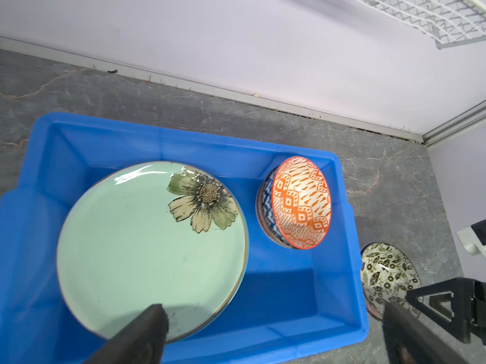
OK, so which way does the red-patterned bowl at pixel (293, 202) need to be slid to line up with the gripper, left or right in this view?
left
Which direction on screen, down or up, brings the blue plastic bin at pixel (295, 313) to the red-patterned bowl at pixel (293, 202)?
up
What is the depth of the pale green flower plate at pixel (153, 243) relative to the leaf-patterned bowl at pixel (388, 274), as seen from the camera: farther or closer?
closer
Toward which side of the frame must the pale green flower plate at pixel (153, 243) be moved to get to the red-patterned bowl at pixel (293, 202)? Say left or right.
right
